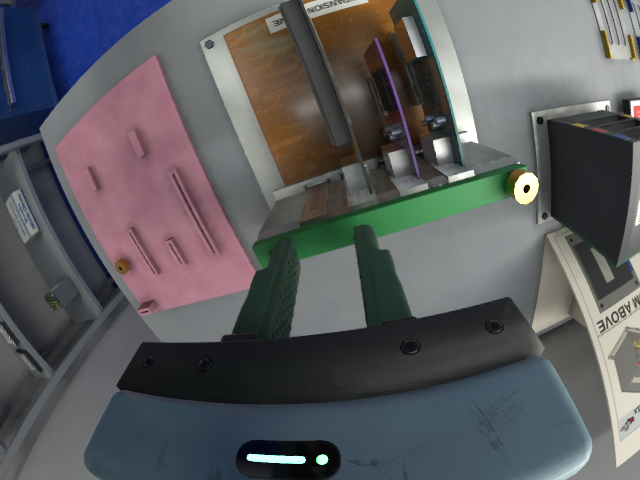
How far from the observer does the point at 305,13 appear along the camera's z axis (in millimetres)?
120

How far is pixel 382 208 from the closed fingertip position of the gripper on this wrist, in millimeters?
39

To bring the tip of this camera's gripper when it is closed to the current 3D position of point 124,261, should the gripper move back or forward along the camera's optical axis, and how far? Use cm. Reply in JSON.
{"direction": "forward", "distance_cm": 13.5}

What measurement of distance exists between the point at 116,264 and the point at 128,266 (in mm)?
17

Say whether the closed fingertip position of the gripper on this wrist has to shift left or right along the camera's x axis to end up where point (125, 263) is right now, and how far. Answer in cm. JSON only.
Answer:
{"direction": "left", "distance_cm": 24.8}

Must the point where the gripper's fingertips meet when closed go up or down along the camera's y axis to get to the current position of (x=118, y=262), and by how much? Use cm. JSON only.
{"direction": "down", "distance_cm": 2.4}

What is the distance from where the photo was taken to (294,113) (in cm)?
21.1

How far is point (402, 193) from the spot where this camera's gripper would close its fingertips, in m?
0.056

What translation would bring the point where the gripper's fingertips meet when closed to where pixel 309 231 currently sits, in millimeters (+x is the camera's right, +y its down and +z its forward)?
(-10, -9, 11)

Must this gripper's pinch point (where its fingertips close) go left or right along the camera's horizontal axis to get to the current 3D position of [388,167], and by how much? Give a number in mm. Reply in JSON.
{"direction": "right", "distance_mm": 47}

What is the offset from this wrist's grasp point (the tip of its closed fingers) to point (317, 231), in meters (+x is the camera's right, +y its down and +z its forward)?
(-0.005, -0.009, 0.010)

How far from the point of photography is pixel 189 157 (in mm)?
235

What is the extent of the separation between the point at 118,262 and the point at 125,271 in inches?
0.58

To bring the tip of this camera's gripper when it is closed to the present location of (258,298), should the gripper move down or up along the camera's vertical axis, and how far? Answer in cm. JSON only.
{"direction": "down", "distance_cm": 1.9}

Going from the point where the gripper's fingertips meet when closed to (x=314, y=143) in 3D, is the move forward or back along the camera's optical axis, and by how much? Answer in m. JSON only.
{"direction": "forward", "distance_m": 0.070}

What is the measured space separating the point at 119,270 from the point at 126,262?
0.053ft

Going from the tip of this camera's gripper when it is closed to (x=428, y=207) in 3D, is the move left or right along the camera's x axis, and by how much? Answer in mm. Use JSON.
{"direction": "right", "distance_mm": 60}

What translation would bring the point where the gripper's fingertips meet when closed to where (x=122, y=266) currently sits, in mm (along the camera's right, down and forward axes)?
(-251, 29, 132)

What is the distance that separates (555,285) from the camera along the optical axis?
291 millimetres

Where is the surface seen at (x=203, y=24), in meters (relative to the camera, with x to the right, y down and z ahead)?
(-0.105, -0.194, 0.180)
